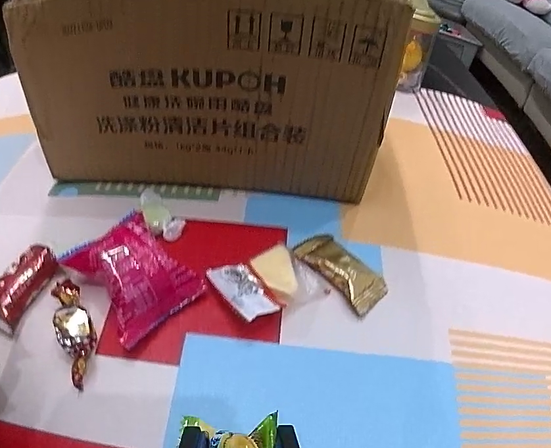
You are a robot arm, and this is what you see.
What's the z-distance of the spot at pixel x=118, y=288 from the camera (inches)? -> It's about 7 inches away.
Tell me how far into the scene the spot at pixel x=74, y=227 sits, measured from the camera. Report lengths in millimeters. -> I'd say 255 millimeters.
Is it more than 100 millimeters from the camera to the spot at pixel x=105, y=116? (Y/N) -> Y
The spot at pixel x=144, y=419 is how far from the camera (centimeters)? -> Depth: 17 centimeters.
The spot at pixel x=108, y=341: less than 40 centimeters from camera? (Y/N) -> Y
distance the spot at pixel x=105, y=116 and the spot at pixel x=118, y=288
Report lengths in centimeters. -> 12 centimeters or so.
